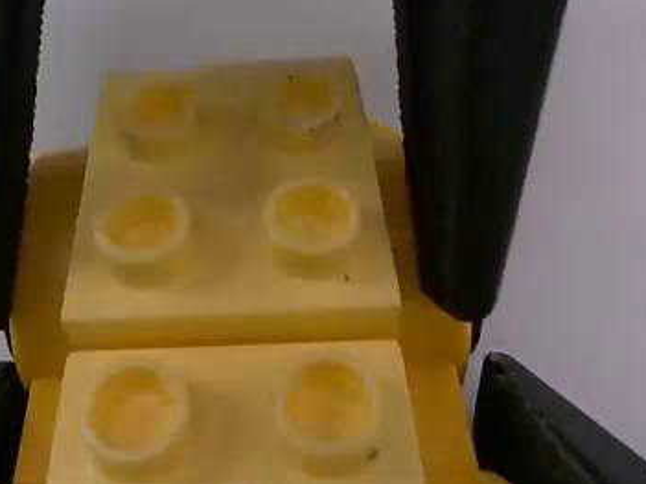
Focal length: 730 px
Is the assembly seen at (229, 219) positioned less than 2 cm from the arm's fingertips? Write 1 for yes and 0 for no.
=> 0
